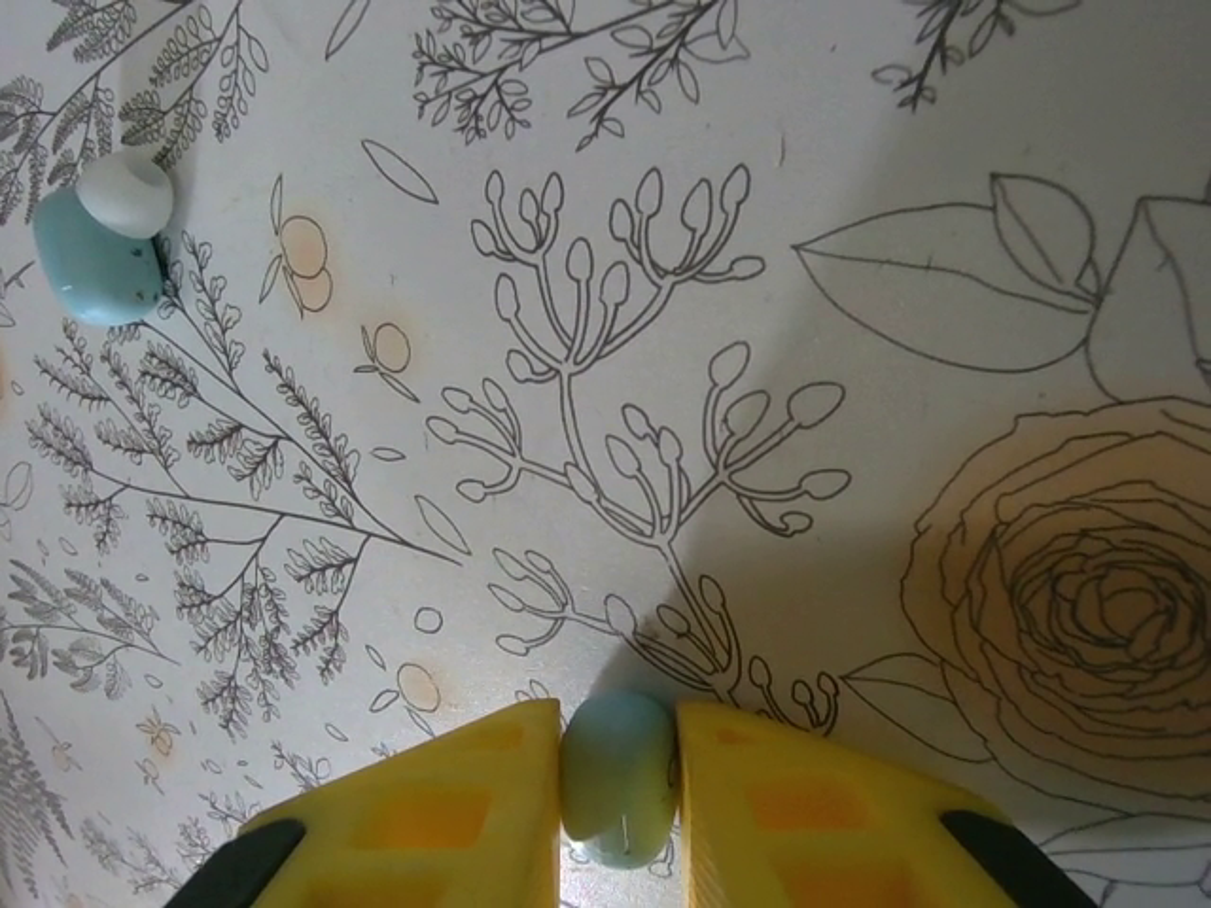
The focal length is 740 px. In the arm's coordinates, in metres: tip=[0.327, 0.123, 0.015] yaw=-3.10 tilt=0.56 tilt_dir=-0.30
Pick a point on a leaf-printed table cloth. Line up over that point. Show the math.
Leaf-printed table cloth: at (746, 358)
Where the gripper would land: (620, 734)
Error right in the image ≈ 0.014 m
Error up in the image ≈ 0.047 m
Image right, in the arm's axes = (cos(yaw), sin(yaw)) = (cos(-3.10), sin(-3.10)) = (-0.999, -0.042)
Image up, in the arm's axes = (-sin(yaw), cos(yaw)) = (0.042, -0.999)
Move = error right · image right + error up · image up = 0.014 · (-0.999, -0.042) + 0.047 · (0.042, -0.999) = (-0.012, -0.048) m
Goal = tip + move = (0.327, 0.123) + (-0.012, -0.048) = (0.315, 0.075) m
Distance to move = √((-0.012)² + (-0.048)²) = 0.049 m
Already lined up (within 0.02 m)? 0.049 ≥ 0.02, so no
